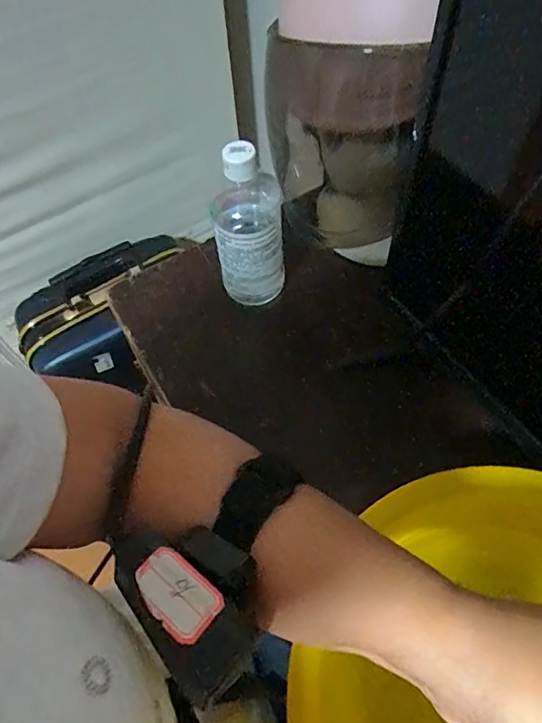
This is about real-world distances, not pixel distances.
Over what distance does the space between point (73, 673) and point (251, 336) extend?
1.411ft

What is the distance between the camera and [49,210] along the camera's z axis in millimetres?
860

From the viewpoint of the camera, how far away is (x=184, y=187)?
3.152 feet

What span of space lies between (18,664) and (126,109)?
0.896m

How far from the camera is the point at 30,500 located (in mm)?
203

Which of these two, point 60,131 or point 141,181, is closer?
point 60,131

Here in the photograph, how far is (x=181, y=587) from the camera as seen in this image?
0.204 m

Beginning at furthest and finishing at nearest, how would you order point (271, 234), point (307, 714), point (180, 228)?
point (180, 228)
point (271, 234)
point (307, 714)

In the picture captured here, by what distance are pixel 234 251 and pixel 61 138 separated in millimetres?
488

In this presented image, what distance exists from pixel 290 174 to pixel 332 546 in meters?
0.407

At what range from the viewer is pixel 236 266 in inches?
20.24

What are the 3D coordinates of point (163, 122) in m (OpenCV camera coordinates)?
(-0.195, -0.435, 0.915)

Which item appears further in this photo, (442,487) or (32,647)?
(442,487)

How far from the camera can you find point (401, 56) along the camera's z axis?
373 millimetres

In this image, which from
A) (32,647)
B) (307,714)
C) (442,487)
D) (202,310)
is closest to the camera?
(32,647)

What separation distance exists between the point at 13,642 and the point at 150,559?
0.193 ft

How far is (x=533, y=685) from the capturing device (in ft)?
0.582

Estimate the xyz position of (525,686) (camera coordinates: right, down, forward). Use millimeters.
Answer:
(90, 115, 178)

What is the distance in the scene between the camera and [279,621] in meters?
0.225

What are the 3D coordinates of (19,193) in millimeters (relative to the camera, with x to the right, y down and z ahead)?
(-408, -272, 818)

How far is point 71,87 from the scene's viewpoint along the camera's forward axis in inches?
29.65

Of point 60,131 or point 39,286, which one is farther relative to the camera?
point 39,286
